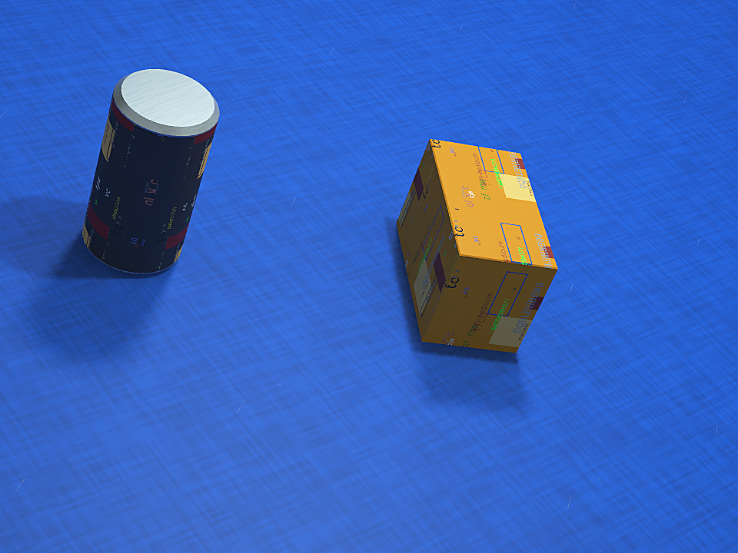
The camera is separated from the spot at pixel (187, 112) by 92 centimeters.
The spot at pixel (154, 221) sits 95 centimeters from the camera.
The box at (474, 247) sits 97 centimeters from the camera.
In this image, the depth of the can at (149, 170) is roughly 92 centimeters.
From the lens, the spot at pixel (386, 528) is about 88 centimeters away.
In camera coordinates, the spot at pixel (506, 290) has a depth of 99 centimeters.
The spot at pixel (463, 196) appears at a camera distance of 101 centimeters.
